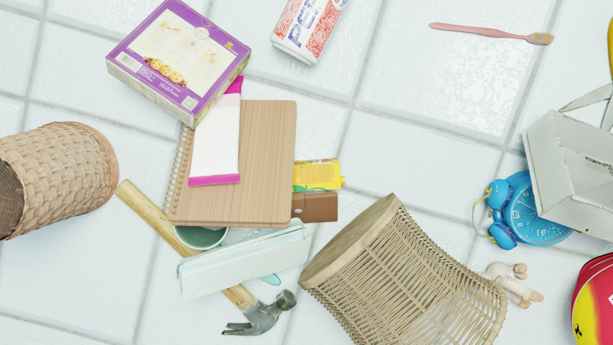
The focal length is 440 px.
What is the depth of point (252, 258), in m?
0.608
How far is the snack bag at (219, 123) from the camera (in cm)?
62.9
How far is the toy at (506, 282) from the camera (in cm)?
68.5
